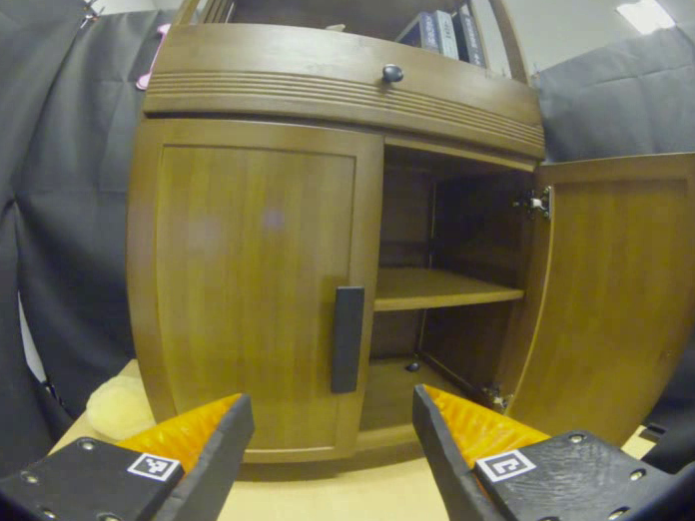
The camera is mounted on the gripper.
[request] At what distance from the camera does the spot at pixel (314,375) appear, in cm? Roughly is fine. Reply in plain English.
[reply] Looks like 39 cm.
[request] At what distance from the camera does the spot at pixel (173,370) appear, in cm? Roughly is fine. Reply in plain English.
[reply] Looks like 34 cm.
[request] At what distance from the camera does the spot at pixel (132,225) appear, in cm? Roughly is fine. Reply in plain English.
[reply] Looks like 29 cm.
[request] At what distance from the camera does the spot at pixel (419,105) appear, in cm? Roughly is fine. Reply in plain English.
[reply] Looks like 37 cm.
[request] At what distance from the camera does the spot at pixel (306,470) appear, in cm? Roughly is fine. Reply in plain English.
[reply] Looks like 51 cm.
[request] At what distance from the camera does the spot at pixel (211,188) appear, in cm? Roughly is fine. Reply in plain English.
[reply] Looks like 31 cm.
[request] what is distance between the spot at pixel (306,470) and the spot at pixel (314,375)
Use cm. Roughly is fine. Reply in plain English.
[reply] It comes to 34 cm.
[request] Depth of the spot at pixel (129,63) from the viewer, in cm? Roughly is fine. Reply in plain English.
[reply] The depth is 67 cm.
